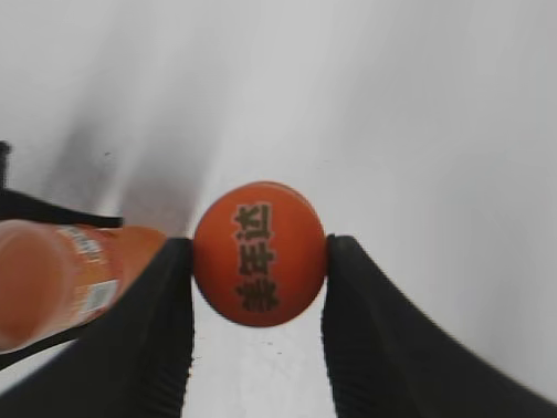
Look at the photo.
Question: what is distance between the point at [369, 363] and the point at [175, 303]
[1] 35 millimeters
[2] 23 millimeters
[3] 52 millimeters
Answer: 1

Question: distance from the point at [44, 213] to the point at [128, 171]?
[1] 487 millimeters
[2] 108 millimeters
[3] 229 millimeters
Answer: 2

Question: Which one is deeper in the image, the point at [44, 213] or the point at [175, 303]?
[1] the point at [175, 303]
[2] the point at [44, 213]
Answer: 2

Question: Report the depth value at the point at [287, 126].
[1] 423 millimeters
[2] 705 millimeters
Answer: 1

